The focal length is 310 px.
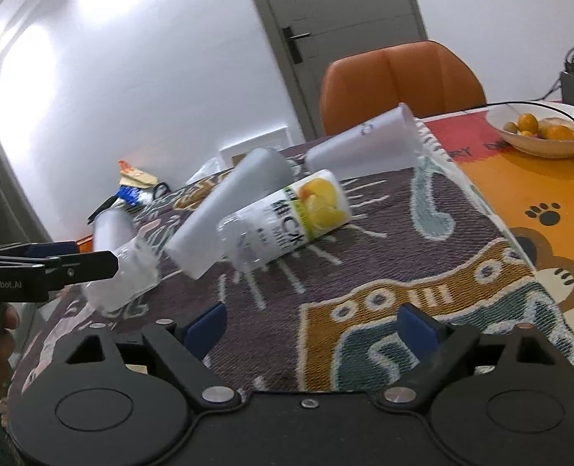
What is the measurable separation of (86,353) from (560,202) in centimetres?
37.9

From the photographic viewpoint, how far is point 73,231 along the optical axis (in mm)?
2283

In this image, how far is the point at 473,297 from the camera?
18.0cm

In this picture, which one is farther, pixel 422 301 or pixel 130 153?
pixel 130 153

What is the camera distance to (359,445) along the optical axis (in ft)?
0.140

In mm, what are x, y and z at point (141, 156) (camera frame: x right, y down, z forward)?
(-992, -514, 1896)

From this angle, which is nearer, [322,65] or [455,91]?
[455,91]

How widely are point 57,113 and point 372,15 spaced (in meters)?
2.236

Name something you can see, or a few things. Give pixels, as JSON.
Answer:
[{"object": "crumpled clear plastic cup", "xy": [129, 272]}]

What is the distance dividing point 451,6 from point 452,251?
1.334m

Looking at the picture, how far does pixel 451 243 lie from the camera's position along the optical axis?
0.749 ft

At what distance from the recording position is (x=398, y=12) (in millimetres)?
1287

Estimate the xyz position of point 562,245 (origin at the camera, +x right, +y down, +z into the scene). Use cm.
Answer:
(23.5, 1.1, 18.7)

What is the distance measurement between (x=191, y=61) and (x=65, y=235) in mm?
1933

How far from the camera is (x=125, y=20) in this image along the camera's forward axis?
4.573ft

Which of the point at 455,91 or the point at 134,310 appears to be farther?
the point at 455,91

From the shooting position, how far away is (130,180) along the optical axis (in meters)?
1.873

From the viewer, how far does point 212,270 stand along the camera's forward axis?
0.344 meters
